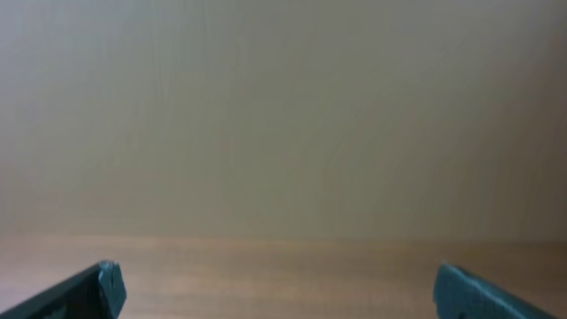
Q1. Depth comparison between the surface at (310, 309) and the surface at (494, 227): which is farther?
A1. The surface at (494, 227)

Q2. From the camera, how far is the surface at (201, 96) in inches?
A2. 20.6 inches

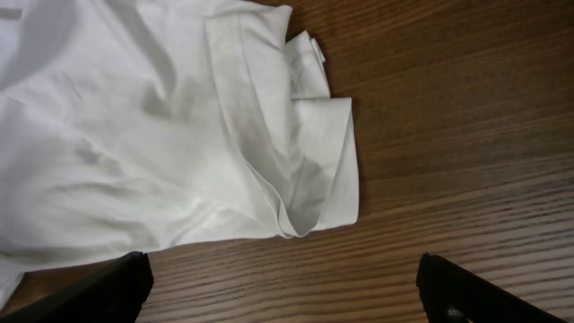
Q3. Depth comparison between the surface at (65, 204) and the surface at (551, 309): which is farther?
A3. The surface at (65, 204)

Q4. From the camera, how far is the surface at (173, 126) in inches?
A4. 9.1 inches

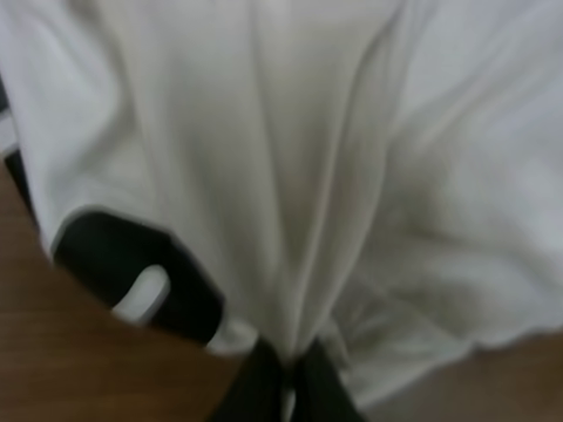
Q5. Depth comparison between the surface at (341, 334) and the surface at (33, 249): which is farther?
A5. The surface at (341, 334)

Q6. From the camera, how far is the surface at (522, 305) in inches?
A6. 7.8 inches

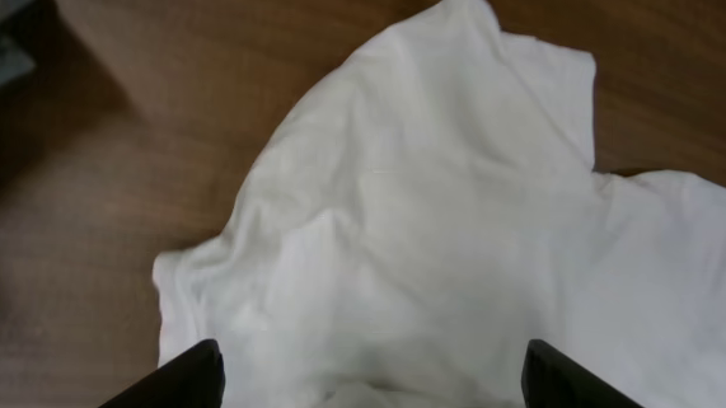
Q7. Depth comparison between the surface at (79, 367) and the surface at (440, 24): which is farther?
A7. The surface at (440, 24)

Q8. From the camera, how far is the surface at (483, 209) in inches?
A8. 9.9 inches

